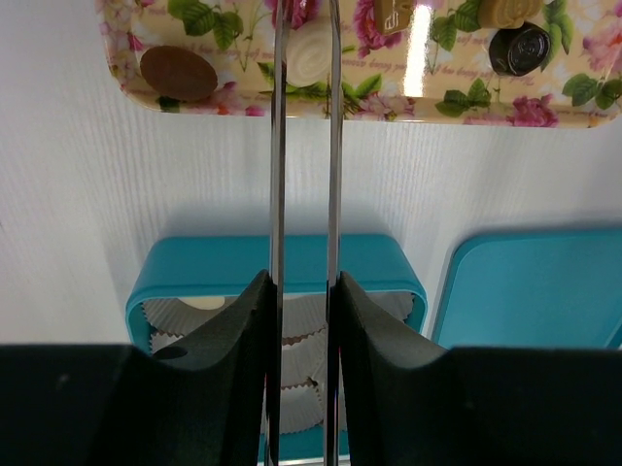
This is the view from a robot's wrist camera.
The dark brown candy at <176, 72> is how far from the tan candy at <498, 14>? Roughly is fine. As the crow flies, the tan candy at <498, 14> to the dark brown candy at <176, 72> is 0.16 m.
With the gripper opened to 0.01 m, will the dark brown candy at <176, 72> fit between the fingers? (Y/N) N.
